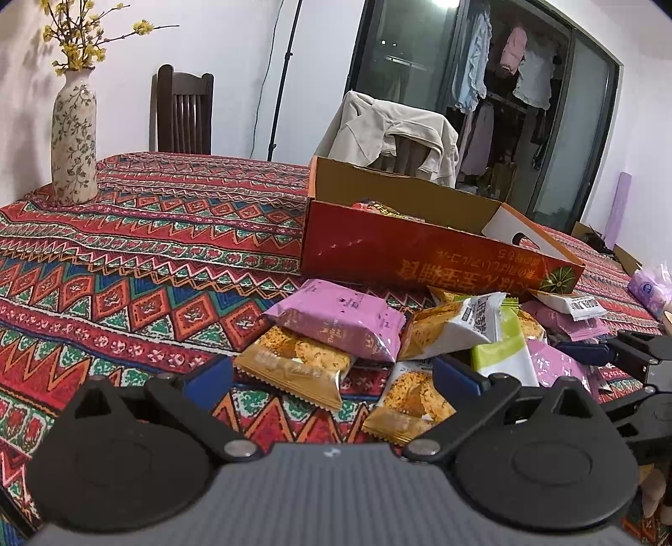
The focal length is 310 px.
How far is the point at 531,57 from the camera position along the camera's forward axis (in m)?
1.98

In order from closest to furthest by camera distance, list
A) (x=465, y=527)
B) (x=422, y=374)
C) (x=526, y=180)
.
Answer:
(x=465, y=527), (x=422, y=374), (x=526, y=180)

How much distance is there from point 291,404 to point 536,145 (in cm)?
412.9

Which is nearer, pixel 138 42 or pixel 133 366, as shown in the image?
pixel 133 366

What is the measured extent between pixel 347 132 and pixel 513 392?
1.19 meters

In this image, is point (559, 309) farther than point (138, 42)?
No

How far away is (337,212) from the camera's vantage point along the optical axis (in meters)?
0.24

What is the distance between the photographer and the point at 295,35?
1.38 metres

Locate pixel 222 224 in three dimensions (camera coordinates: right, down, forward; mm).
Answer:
(-124, -62, 336)

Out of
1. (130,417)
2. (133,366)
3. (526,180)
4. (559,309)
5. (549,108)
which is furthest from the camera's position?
(526,180)

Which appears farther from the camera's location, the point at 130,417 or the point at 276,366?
the point at 276,366

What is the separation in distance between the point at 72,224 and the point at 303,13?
5.893 feet

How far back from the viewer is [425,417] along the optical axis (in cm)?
15.5

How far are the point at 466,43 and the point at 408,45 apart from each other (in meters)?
0.84

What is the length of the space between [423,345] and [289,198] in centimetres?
32.9

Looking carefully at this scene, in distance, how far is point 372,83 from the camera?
5.762 ft

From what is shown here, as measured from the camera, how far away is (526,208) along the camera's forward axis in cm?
234.2

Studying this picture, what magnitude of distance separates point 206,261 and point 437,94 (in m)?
2.11

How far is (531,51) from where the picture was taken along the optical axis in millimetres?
1937

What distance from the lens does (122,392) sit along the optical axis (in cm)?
7.7

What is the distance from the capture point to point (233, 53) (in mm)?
1048

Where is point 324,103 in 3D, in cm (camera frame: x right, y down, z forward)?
(-4.7, -105.8, 168.2)

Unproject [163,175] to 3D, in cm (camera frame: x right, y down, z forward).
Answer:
(-29.2, -18.0, 46.6)
